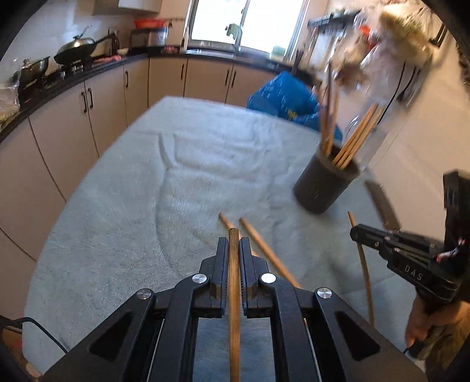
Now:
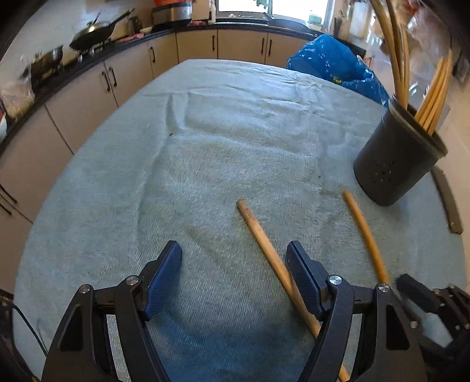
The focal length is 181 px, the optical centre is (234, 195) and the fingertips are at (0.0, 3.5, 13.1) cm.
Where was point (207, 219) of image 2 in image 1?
[202, 224]
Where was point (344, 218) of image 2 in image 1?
[285, 223]
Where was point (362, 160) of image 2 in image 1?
[298, 186]
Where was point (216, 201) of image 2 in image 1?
[206, 214]
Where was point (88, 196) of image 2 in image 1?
[108, 211]
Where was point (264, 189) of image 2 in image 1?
[233, 207]
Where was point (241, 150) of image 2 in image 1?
[217, 181]
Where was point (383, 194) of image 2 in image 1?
[315, 206]
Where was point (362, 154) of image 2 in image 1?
[298, 182]
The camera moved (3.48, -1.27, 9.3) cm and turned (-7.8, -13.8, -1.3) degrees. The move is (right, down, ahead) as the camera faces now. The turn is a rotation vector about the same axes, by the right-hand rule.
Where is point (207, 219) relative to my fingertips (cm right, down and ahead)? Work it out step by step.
Match in image 1: (202, 224)
Lens distortion: small
Corrected for the turn = (202, 224) rotated by (7.8, 13.8, 1.3) degrees = (246, 199)
Parallax in x = 246 - 207 = 39 px
Pixels from centre = 246 - 234 = 12 px
Depth = (focal length * move right - pixels from centre * move ahead) / parallax = (181 * 3.48 - 12 * 9.3) / 39 = (629.88 - 111.6) / 39 = 518.28 / 39 = 13.3 cm
Right of the camera = (x - centre x) * depth / focal length = (207 - 234) * 13.3 / 181 = -2.0 cm
Down from the camera = (y - centre y) * depth / focal length = (219 - 195) * 13.3 / 181 = 1.8 cm
Offset = (right, down, depth) - fingertips = (-2.0, 1.8, 13.3) - (0.0, 3.5, 13.1) = (-2.0, -1.7, 0.2) cm
Would the fingertips close on that exact spot? maybe
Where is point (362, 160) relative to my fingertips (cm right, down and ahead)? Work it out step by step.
Match in image 1: (298, 186)
Lens distortion: too large to triangulate
Depth by eye: about 16.1 cm
Right of the camera: about 14.2 cm
Down from the camera: about -3.9 cm
Offset = (right, down, depth) - fingertips = (14.2, -3.9, 16.1) - (0.0, 3.5, 13.1) = (14.2, -7.4, 3.0) cm
Would the fingertips close on that exact spot? no
